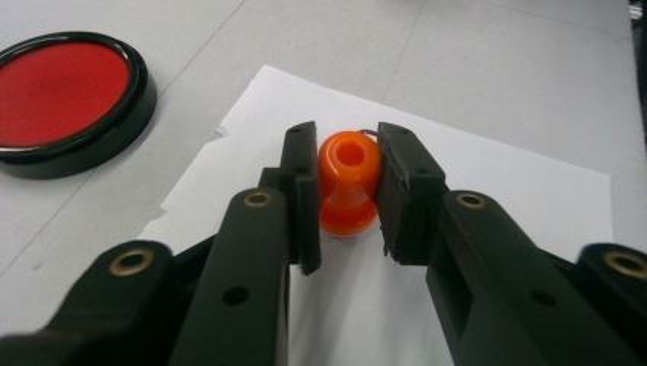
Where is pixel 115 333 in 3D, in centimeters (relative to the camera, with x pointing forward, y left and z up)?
(4.2, 2.6, -1.9)

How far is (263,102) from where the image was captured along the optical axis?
0.140 m

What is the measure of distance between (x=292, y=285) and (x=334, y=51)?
113 mm

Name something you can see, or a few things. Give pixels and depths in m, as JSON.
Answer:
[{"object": "orange stamp", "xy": [350, 183], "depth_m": 0.093}, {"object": "paper sheet", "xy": [489, 176], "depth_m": 0.128}]

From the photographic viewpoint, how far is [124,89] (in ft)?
0.422

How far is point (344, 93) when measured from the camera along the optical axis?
0.482 ft

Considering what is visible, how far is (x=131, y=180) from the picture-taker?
4.85 inches

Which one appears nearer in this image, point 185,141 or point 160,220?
point 160,220

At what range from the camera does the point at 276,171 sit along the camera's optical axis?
0.288 ft

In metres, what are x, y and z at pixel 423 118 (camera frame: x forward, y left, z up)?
(0.142, -0.043, 0.028)

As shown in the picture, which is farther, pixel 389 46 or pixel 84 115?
pixel 389 46

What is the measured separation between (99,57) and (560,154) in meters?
0.196

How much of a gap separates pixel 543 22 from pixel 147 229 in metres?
0.217

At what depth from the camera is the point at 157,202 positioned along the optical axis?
11.9cm

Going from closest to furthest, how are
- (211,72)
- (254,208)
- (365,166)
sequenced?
(254,208) < (365,166) < (211,72)

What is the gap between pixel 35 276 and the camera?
0.105 meters

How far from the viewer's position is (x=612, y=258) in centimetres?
5.8

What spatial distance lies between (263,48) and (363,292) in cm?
12.3
